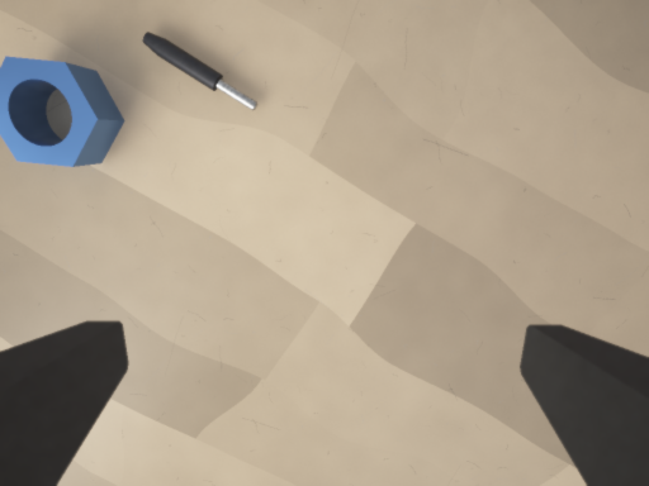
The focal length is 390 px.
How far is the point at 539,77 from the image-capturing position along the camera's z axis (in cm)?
16.1

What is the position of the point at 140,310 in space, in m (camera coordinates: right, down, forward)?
(-0.091, 0.033, 0.194)

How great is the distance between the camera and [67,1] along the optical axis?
0.522 feet

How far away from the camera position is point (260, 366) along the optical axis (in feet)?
0.66

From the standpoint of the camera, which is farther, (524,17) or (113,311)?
(113,311)

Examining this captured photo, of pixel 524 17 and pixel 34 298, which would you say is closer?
pixel 524 17

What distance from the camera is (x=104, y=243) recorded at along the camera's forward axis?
18.6 cm

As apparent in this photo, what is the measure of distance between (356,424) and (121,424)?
127mm

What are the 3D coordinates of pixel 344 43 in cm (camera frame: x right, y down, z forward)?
(0.8, -8.1, 16.0)

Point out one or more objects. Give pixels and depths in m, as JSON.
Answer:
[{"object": "plug", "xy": [194, 68], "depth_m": 0.157}, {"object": "nut", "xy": [32, 115], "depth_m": 0.163}]

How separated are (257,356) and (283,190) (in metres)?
0.09

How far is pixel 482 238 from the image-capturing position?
7.06 inches

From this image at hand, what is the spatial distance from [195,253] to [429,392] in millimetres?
136

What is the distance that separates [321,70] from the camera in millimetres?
163

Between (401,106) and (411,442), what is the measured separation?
170 millimetres

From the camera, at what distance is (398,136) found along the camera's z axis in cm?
16.9

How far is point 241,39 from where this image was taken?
161 millimetres

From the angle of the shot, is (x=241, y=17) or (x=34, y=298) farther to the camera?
(x=34, y=298)
